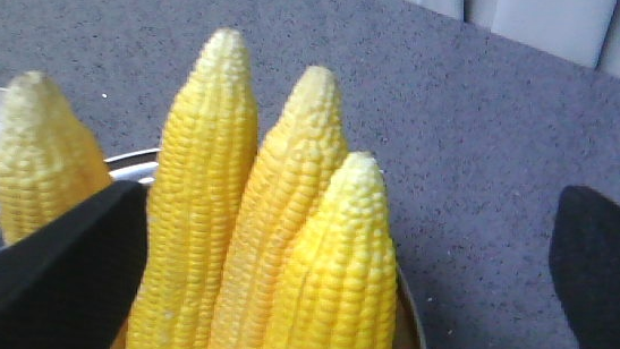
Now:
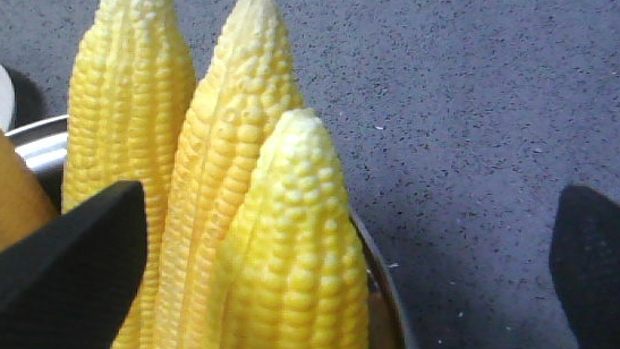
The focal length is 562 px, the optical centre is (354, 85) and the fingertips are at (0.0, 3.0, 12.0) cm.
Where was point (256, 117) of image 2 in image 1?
[316, 156]
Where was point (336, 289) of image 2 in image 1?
[379, 278]
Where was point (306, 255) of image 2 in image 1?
[361, 252]
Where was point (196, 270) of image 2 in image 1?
[259, 272]
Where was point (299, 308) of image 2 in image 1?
[354, 290]
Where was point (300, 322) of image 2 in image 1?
[354, 300]
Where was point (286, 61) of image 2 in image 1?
[338, 117]
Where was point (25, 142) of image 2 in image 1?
[115, 168]
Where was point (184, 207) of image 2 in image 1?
[254, 223]
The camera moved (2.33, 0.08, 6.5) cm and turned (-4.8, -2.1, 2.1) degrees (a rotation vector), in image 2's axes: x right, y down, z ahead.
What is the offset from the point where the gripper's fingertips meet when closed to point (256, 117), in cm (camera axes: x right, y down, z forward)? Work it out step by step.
Same point in image 1: (316, 156)
Lens distortion: small
Corrected for the turn = (316, 156) rotated by (4.8, 2.1, -2.1) degrees = (339, 109)
Parallax in x = 339 - 256 = 83 px
Pixels from centre = 339 - 354 = -15 px
Depth = (focal length · move right - pixels from centre · move ahead) / parallax = (562 · 2.33 - (-15) · 6.5) / 83 = (1309.46 - (-97.5)) / 83 = 1406.96 / 83 = 17.0 cm
Right of the camera = (x - centre x) · depth / focal length = (256 - 354) · 17.0 / 562 = -3.0 cm
Down from the camera = (y - centre y) · depth / focal length = (117 - 85) · 17.0 / 562 = 1.0 cm
From the fingertips = (right, down, depth) - fingertips = (-3.0, 1.0, 17.0) - (0.0, 3.0, 12.0) = (-3.0, -2.0, 5.0) cm
Between the fingers? no
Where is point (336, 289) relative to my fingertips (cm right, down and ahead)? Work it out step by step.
Same point in image 1: (379, 278)
Lens distortion: small
Corrected for the turn = (379, 278) rotated by (4.8, 2.1, -2.1) degrees = (405, 226)
Parallax in x = 405 - 336 = 69 px
Pixels from centre = 405 - 354 = 51 px
Depth = (focal length · move right - pixels from centre · move ahead) / parallax = (562 · 2.33 - 51 · 6.5) / 69 = (1309.46 - 331.5) / 69 = 977.96 / 69 = 14.2 cm
Right of the camera = (x - centre x) · depth / focal length = (336 - 354) · 14.2 / 562 = -0.5 cm
Down from the camera = (y - centre y) · depth / focal length = (289 - 85) · 14.2 / 562 = 5.2 cm
From the fingertips = (right, down, depth) - fingertips = (-0.5, 5.2, 14.2) - (0.0, 3.0, 12.0) = (-0.5, 2.2, 2.2) cm
Between the fingers? no
